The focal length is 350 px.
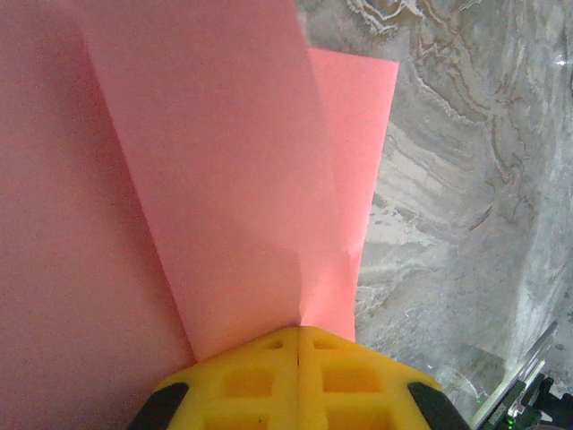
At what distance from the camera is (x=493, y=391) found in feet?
1.15

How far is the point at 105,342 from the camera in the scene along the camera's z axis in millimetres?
58

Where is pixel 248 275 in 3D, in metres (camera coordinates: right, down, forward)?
(-0.009, 0.012, 0.071)

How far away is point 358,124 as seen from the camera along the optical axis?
3.16 inches

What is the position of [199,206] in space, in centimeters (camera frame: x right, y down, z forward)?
(-1.5, -0.2, 5.9)

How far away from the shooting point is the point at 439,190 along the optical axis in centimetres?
12.7

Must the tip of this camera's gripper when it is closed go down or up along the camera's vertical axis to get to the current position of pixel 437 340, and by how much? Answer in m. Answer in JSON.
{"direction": "down", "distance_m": 0.029}

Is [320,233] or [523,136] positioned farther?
[523,136]

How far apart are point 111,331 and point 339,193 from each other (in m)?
0.06

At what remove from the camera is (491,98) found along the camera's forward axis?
0.14 m

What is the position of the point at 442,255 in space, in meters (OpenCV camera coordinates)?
(0.064, 0.017, 0.148)

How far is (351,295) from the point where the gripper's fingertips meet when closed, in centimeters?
2.4

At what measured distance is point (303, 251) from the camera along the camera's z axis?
80 mm

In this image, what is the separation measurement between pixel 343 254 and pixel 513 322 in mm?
294

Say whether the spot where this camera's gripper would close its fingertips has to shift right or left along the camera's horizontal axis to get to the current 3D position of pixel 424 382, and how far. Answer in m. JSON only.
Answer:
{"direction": "right", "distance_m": 0.023}

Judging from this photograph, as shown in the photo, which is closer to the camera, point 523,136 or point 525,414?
point 523,136

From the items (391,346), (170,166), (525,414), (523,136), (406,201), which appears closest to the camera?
(170,166)

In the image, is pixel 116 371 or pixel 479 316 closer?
pixel 116 371

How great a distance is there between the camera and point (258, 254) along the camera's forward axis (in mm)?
71

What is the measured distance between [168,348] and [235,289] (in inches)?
0.66

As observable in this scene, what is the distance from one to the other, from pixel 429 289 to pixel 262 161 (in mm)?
114

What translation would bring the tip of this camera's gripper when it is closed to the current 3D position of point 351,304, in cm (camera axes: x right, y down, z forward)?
(1.7, -0.8, 1.4)

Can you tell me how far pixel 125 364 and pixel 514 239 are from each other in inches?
9.26

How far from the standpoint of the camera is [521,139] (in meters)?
0.17

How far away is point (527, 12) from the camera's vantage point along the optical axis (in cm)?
13.4

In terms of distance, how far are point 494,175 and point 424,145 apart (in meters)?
0.07

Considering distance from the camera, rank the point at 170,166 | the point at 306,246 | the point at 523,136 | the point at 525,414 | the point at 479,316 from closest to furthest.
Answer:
1. the point at 170,166
2. the point at 306,246
3. the point at 523,136
4. the point at 479,316
5. the point at 525,414
